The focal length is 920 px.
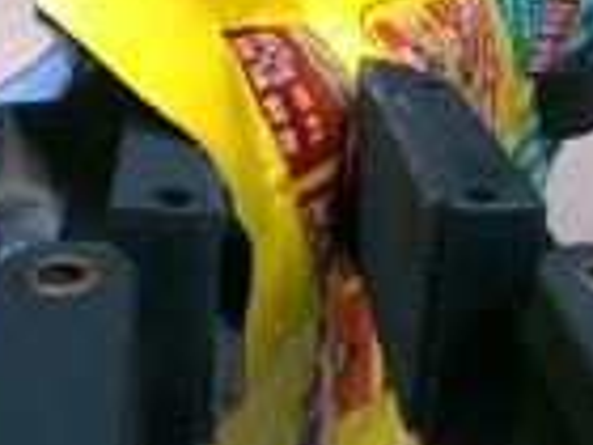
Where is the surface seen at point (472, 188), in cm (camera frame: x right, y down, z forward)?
(1.6, -0.3, 8.4)

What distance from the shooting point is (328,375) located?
127mm

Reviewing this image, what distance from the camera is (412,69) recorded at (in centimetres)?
11.2

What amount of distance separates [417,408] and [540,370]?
0.01m

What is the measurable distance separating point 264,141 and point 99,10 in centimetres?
2.3

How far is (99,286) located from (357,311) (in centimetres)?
6.2

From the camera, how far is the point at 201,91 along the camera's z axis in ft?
0.32

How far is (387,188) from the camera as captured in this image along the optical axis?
9.6 centimetres

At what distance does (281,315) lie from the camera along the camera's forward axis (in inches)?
4.25

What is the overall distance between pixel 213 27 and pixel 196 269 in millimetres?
33

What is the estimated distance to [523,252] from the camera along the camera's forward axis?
8.3 cm

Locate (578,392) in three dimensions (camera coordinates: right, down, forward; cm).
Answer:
(2.0, 1.2, 6.9)

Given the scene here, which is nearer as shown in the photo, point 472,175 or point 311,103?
point 472,175

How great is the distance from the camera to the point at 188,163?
0.09 metres

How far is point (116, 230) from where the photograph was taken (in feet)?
0.27

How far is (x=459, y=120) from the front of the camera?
0.10m

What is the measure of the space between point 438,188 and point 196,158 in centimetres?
2.5

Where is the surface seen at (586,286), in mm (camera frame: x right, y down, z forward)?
(23, 5, 76)
